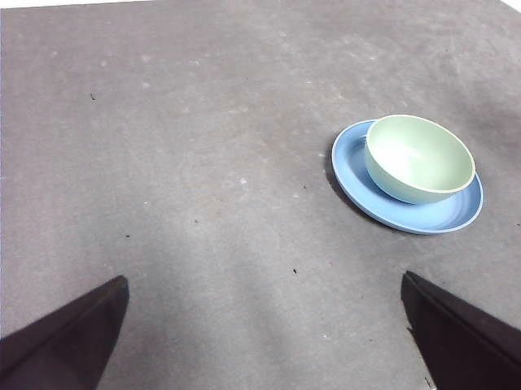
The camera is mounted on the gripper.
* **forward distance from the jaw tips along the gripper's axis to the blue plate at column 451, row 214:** 0.325 m
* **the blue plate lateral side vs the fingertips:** right
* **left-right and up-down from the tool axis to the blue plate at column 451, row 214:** 0.232 m to the right, 0.116 m down
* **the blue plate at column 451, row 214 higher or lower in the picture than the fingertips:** higher
